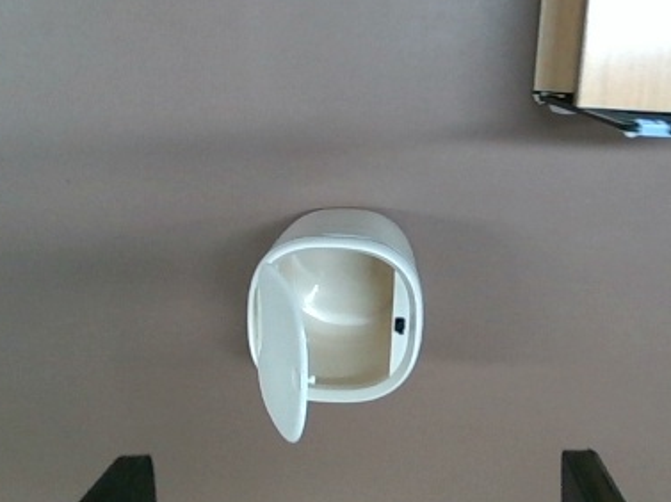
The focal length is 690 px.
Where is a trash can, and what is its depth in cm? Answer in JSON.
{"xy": [335, 307], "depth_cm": 64.2}
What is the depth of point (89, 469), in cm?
69.9
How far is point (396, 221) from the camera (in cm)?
64.7
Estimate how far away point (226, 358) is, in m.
0.68
